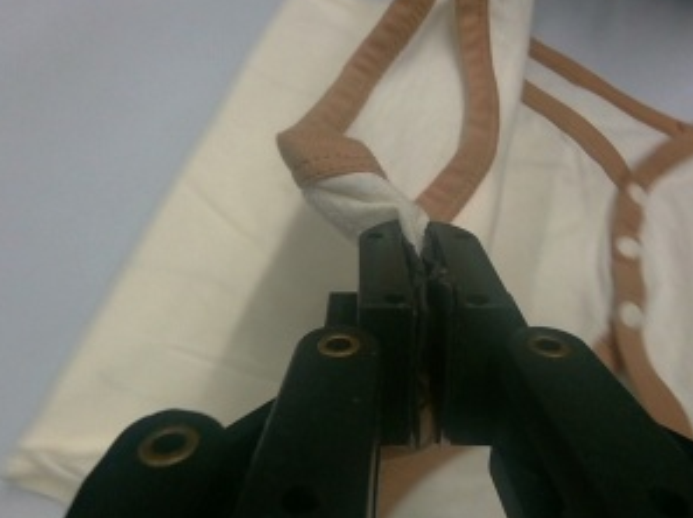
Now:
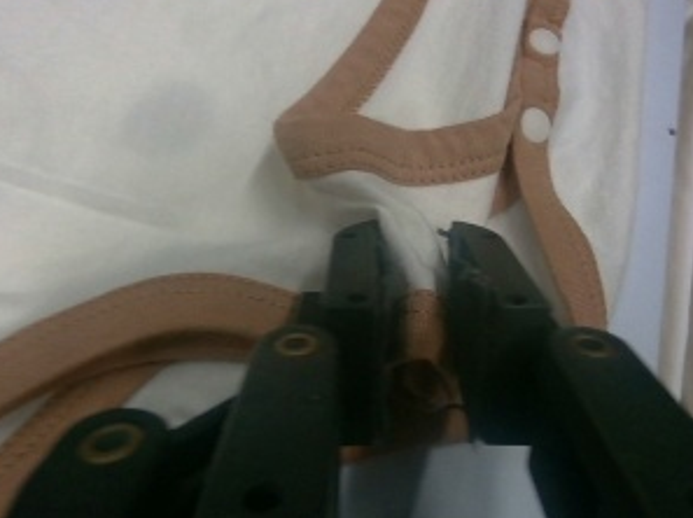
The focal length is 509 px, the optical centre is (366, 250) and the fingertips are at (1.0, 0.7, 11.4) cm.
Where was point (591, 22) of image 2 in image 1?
[661, 224]
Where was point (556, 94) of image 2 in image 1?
[642, 288]
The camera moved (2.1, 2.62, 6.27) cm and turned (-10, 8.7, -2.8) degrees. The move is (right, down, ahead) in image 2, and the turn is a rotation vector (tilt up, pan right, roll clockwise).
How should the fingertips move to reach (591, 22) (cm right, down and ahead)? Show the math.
Match in image 1: (661, 224)
Lens distortion: small
Without the rotation = (661, 224) rotated by (10, -8.7, 2.8) degrees = (573, 150)
Shift in y = 150 - 22 = 128 px
Pixels from centre = 150 - 250 = -100 px
Depth = (focal length × move down - pixels from centre × move ahead) / shift = (509 × 2.62 - (-100) × 6.27) / 128 = (1333.58 - (-627)) / 128 = 1960.58 / 128 = 15.3 cm
Right of the camera = (x - centre x) × depth / focal length = (591 - 366) × 15.3 / 509 = 6.8 cm
Down from the camera = (y - centre y) × depth / focal length = (22 - 250) × 15.3 / 509 = -6.9 cm
Offset = (right, down, depth) - fingertips = (6.8, -6.9, 15.3) - (1.0, 0.7, 11.4) = (5.8, -7.6, 3.9) cm
Would closing now pinch that exact spot? no
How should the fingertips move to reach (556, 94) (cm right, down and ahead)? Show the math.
Match in image 1: (642, 288)
Lens distortion: small
Without the rotation = (642, 288) rotated by (10, -8.7, 2.8) degrees = (549, 210)
Shift in y = 210 - 94 = 116 px
Pixels from centre = 210 - 250 = -40 px
Depth = (focal length × move down - pixels from centre × move ahead) / shift = (509 × 2.62 - (-40) × 6.27) / 116 = (1333.58 - (-250.8)) / 116 = 1584.38 / 116 = 13.7 cm
Right of the camera = (x - centre x) × depth / focal length = (556 - 366) × 13.7 / 509 = 5.1 cm
Down from the camera = (y - centre y) × depth / focal length = (94 - 250) × 13.7 / 509 = -4.2 cm
Offset = (right, down, depth) - fingertips = (5.1, -4.2, 13.7) - (1.0, 0.7, 11.4) = (4.1, -4.9, 2.3) cm
Would closing now pinch that exact spot? no
